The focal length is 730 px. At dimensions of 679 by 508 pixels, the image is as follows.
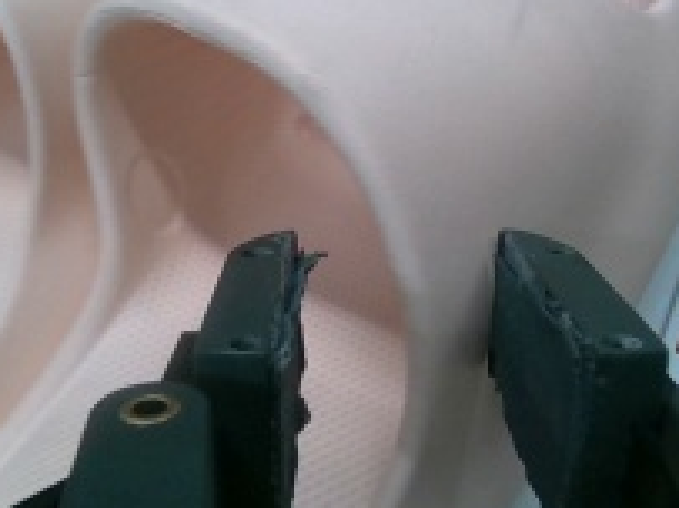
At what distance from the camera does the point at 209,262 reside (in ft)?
0.62

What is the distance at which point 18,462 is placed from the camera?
0.556 ft

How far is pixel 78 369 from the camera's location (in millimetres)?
180

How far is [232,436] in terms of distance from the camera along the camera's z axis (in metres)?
0.08

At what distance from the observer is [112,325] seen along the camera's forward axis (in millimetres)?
184

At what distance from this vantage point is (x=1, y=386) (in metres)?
0.18

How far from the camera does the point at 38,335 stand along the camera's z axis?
18.7 centimetres
